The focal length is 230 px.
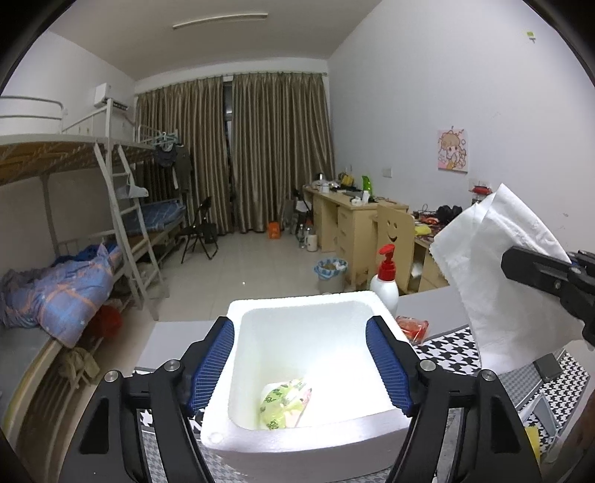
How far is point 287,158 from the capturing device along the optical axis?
348.2cm

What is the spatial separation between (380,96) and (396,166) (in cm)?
85.0

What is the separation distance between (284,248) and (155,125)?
3.053 meters

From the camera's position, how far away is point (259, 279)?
7.371 feet

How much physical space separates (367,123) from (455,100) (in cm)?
141.2

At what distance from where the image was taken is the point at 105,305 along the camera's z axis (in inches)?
52.87

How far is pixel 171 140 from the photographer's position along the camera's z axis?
229.6 cm

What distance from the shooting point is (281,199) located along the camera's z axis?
12.101 feet

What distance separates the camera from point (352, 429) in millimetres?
114

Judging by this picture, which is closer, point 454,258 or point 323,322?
point 454,258

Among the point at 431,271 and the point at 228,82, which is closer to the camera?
the point at 431,271

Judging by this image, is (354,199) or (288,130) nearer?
(354,199)

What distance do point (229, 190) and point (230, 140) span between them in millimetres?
854

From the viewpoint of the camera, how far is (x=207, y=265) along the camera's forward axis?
257.4 centimetres

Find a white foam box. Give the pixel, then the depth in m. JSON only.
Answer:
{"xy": [309, 431], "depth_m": 0.115}

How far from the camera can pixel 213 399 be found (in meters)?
0.137

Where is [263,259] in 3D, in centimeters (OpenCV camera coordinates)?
(-43.3, 1.0, 271.3)

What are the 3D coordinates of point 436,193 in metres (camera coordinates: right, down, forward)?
(1.053, -0.507, 1.491)
